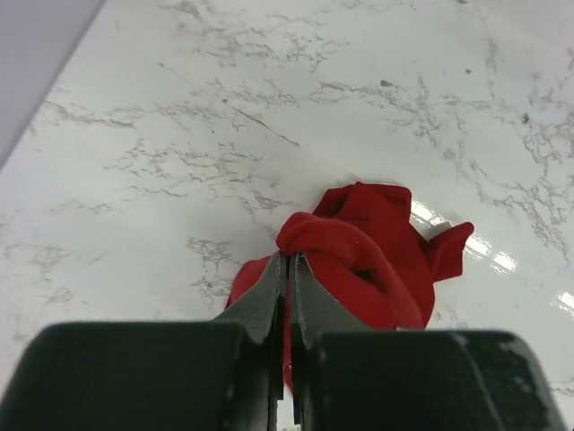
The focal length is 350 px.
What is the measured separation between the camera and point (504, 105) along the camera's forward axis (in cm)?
39.4

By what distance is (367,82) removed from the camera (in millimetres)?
393

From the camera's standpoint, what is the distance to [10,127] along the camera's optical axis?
14.65 inches

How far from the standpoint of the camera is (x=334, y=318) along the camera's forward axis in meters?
0.081

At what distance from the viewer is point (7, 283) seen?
38.7cm

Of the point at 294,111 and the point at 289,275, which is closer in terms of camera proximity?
the point at 289,275

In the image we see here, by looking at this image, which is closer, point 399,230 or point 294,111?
point 399,230

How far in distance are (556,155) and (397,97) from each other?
19.3 cm

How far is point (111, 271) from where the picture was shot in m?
0.389

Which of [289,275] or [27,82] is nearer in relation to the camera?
[289,275]

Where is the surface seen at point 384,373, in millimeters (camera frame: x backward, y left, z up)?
(-31, -8, -14)

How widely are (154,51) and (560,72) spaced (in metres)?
0.460

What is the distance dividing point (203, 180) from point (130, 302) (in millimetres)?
158

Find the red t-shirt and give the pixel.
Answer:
(368, 256)

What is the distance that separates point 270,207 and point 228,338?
1.172 ft

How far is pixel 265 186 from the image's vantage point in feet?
1.283

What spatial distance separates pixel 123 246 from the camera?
389 mm

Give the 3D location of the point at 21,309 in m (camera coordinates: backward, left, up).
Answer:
(-0.387, 0.302, -0.103)
